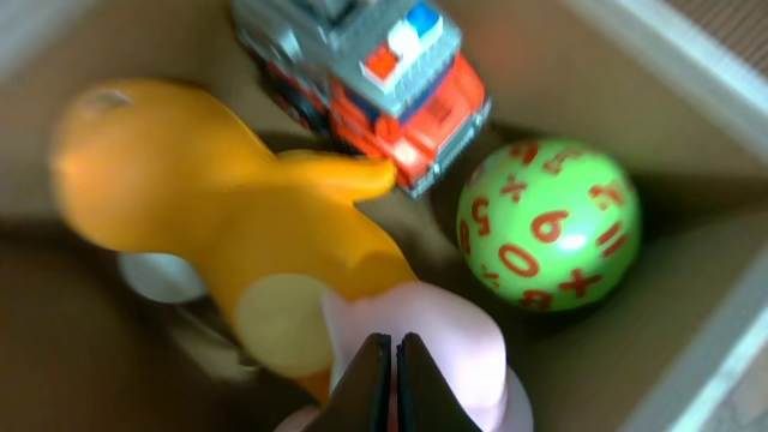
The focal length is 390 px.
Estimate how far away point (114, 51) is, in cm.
13.0
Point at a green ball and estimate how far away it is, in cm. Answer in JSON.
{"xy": [547, 221], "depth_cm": 12.6}
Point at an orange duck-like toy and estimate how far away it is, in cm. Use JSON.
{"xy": [174, 186], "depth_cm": 12.6}
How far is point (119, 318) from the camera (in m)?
0.166
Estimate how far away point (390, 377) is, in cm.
7.6
